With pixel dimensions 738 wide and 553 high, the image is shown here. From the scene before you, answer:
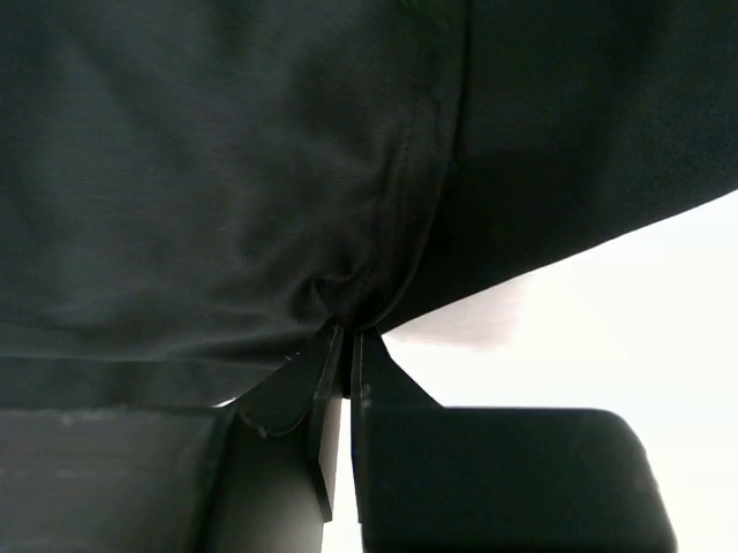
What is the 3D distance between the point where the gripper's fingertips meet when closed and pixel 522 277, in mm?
61

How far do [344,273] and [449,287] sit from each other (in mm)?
34

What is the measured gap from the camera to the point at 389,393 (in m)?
0.087

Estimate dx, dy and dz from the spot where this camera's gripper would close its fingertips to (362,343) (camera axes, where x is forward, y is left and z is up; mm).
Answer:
(-29, -5, 1)

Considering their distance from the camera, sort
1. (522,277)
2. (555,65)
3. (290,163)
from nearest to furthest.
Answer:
(555,65) → (290,163) → (522,277)

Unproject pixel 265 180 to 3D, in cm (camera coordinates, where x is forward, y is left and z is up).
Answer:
(13.2, 3.0, 3.0)

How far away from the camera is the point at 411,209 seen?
132mm

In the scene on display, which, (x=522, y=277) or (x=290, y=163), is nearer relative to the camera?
(x=290, y=163)

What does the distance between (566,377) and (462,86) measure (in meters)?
0.123

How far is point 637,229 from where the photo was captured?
4.90 inches

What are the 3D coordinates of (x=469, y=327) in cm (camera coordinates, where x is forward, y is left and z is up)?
(17.1, -3.8, -1.7)

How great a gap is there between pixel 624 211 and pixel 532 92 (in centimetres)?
4.2

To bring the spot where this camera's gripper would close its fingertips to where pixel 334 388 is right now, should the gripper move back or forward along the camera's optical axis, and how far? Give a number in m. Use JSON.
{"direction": "back", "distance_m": 0.034}

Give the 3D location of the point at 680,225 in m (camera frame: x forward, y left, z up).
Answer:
(0.135, -0.094, 0.018)

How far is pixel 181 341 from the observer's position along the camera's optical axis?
0.174 metres

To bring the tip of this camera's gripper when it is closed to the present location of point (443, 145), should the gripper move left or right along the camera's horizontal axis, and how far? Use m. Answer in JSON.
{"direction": "right", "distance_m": 0.026}

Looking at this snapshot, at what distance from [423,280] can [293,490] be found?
3.73 inches

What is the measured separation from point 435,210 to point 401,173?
1.5cm

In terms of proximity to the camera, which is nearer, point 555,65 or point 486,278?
point 555,65

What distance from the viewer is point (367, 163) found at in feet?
0.414

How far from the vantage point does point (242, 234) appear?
142 millimetres

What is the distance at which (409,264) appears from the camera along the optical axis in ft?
0.463

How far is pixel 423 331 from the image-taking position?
175mm

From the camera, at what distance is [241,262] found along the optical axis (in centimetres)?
14.6

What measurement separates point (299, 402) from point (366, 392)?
1.4cm

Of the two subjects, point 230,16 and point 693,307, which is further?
point 693,307

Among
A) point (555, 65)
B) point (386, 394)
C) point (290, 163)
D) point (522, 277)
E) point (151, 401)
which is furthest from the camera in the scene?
point (151, 401)
